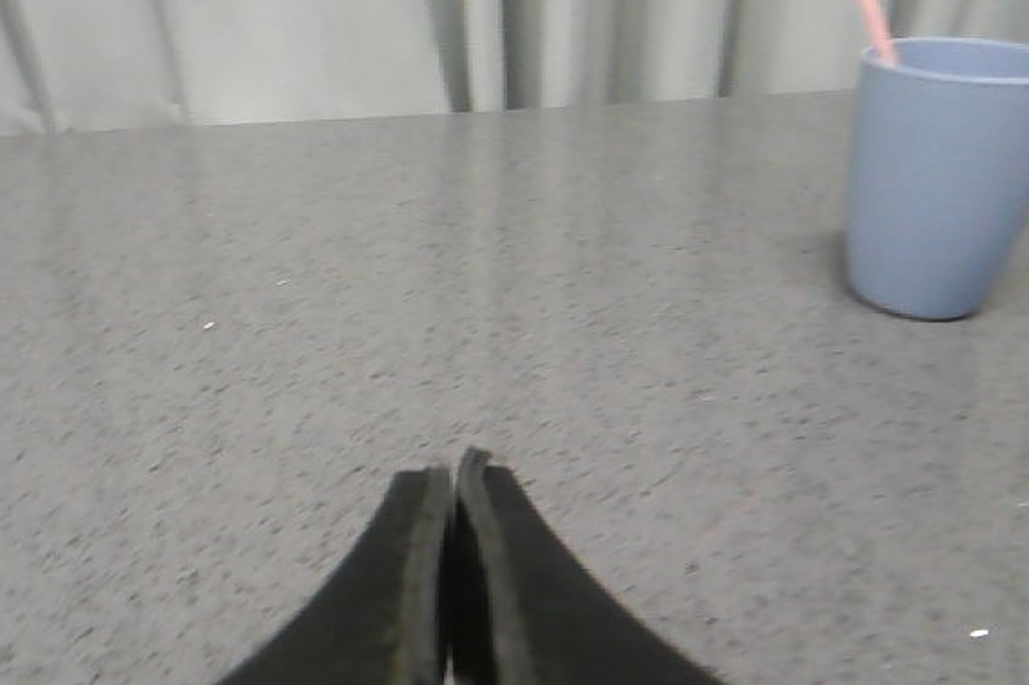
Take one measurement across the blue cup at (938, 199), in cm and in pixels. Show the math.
True size ≈ 12.1 cm
Endpoints: (933, 317), (945, 39)
Apparent size = √((945 − 933)² + (317 − 39)²) = 278 px
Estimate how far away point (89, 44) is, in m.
0.612
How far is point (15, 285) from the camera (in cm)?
42.5
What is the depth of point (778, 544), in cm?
26.3
